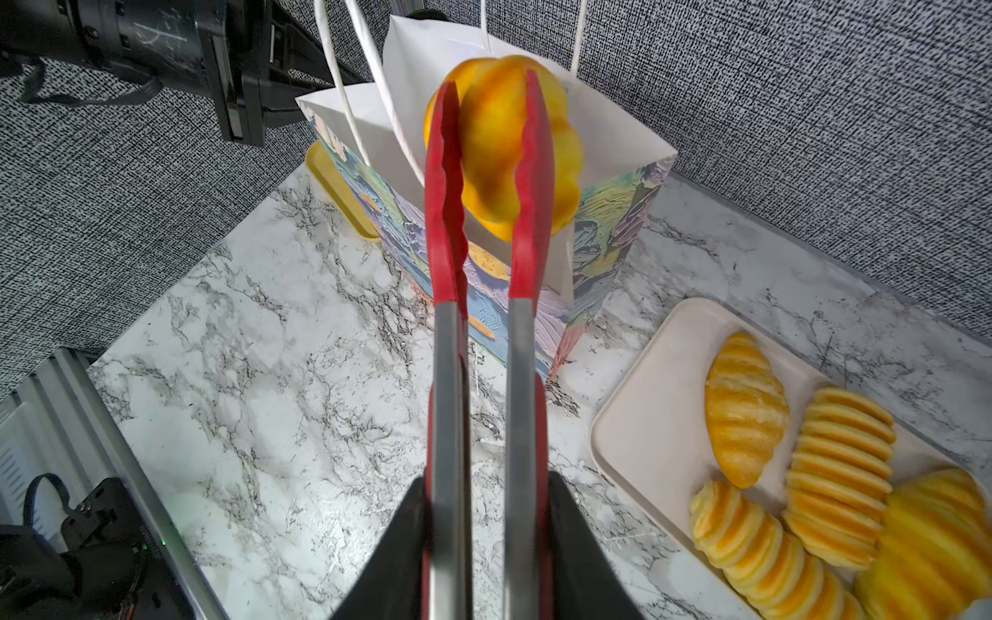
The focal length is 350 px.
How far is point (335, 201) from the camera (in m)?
0.517
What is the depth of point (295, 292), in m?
0.487
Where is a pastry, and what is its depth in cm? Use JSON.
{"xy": [838, 487], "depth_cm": 30.2}
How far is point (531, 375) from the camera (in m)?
0.092
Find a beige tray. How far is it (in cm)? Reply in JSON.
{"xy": [652, 453], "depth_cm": 36.4}
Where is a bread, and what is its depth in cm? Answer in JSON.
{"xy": [745, 392], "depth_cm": 33.2}
